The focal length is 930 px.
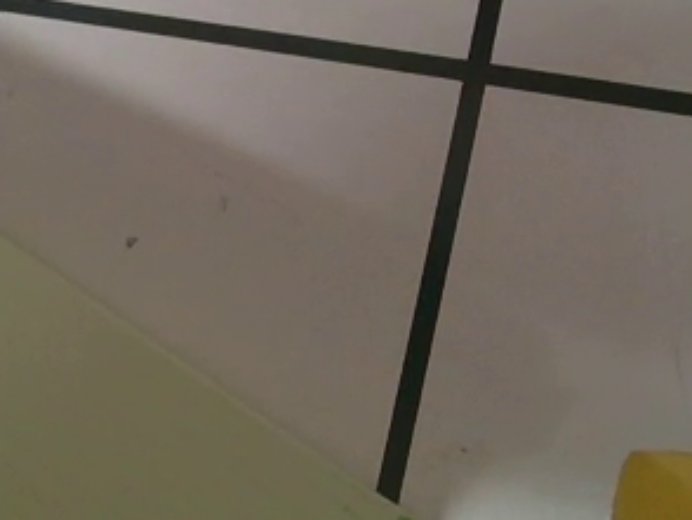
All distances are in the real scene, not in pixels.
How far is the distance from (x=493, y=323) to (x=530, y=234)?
0.016m

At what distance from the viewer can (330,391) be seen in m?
0.165

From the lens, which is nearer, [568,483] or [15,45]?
[568,483]

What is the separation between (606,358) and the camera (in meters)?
0.160

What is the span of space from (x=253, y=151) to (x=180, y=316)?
0.033 metres

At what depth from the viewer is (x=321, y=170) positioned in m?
0.170

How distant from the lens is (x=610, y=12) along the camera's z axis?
0.168 meters

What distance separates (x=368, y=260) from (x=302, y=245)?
0.039ft

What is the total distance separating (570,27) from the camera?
0.552 ft

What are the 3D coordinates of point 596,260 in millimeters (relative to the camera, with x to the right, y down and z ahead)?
(41, 0, 162)

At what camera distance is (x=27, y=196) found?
17.7 cm

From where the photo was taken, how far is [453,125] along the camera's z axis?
16.8 centimetres

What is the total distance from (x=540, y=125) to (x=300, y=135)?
42 mm

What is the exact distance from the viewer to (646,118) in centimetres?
16.4

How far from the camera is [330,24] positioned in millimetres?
174

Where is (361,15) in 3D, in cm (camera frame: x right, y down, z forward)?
(0.3, -4.6, 17.3)

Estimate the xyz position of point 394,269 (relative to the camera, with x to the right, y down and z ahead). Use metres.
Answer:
(0.008, 0.001, 0.166)
